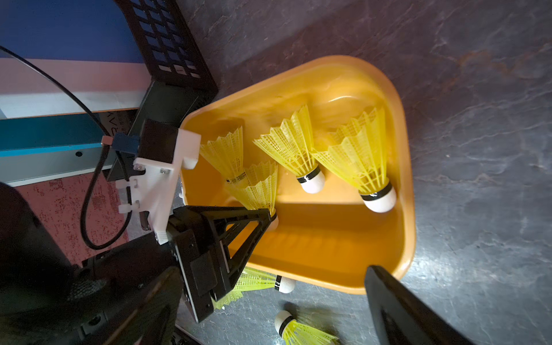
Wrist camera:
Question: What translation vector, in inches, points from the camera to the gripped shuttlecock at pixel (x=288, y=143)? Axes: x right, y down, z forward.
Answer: (0.6, -0.9, 6.9)

